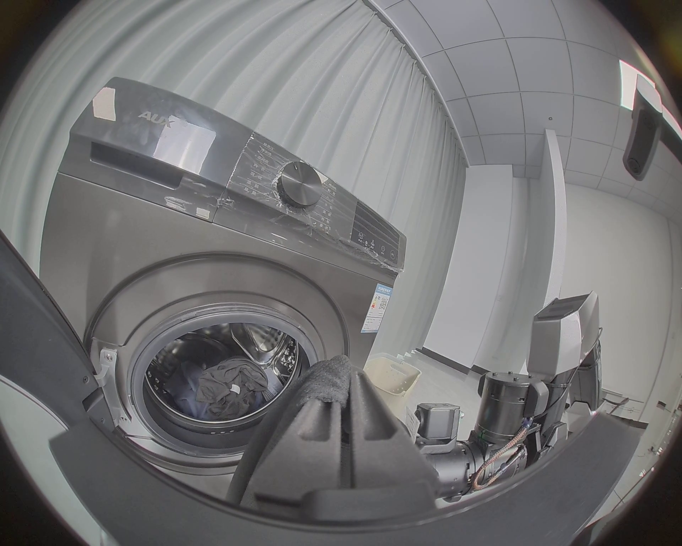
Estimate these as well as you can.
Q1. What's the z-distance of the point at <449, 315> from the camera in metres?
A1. 2.19 m.

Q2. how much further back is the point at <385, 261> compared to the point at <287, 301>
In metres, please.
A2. 0.10 m.

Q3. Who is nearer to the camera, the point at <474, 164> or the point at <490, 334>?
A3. The point at <490, 334>.

